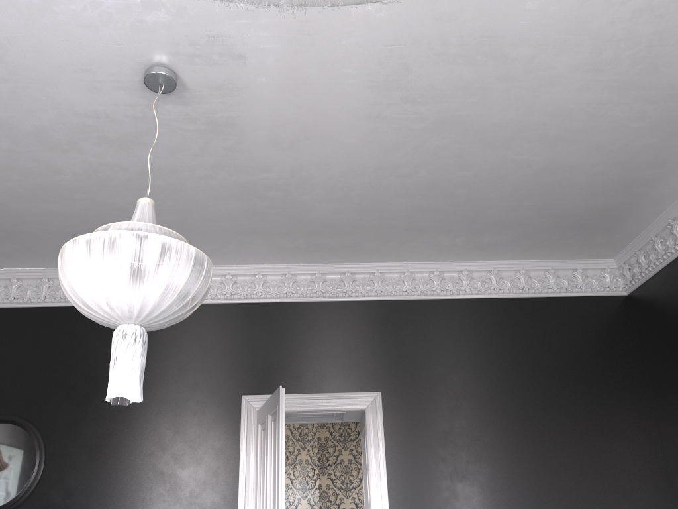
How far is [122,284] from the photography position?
2789mm

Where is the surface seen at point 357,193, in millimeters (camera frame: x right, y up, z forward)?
(163, 625, 5072)

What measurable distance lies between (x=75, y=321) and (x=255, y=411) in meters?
2.13

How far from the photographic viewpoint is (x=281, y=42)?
349 cm

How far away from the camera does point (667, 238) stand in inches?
223

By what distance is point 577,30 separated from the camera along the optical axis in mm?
3492

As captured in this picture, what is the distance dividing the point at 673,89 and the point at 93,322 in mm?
5562

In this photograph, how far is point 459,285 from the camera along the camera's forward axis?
639 centimetres

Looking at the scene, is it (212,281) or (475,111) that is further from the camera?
(212,281)

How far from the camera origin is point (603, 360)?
6153 mm

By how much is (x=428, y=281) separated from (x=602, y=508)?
2.74m

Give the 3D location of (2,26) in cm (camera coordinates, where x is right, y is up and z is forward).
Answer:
(-190, 135, 331)

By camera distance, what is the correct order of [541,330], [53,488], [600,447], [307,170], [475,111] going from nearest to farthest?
[475,111], [307,170], [53,488], [600,447], [541,330]

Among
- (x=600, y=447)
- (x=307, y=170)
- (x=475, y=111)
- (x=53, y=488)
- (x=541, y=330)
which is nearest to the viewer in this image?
(x=475, y=111)

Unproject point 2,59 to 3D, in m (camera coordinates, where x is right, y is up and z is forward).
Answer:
(-2.03, 1.24, 3.53)

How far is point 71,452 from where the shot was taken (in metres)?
5.56

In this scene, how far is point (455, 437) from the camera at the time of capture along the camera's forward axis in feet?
18.9

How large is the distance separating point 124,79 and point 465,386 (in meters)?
4.23

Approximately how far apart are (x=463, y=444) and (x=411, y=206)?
94.0 inches

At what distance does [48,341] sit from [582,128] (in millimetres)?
5362

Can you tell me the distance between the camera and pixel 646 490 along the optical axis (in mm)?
5626

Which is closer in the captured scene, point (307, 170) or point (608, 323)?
point (307, 170)

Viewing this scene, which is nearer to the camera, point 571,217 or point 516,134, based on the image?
point 516,134
